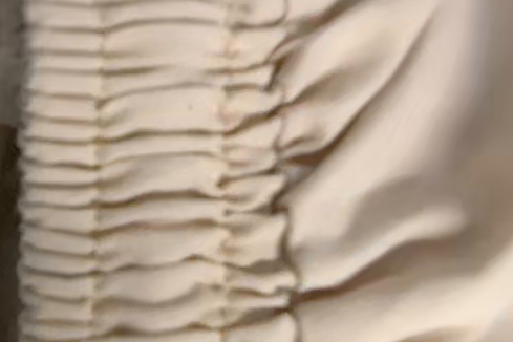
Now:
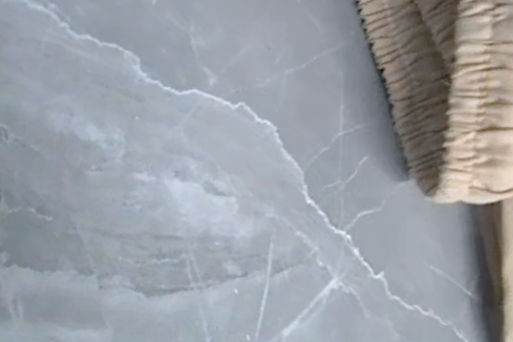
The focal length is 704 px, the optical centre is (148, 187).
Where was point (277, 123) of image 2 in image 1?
out of view
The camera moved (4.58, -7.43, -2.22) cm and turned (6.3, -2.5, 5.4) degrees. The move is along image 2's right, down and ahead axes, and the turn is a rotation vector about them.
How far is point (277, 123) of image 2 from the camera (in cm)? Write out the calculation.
Same point in image 1: out of view, so can't triangulate
Estimated depth ≈ 22.5 cm
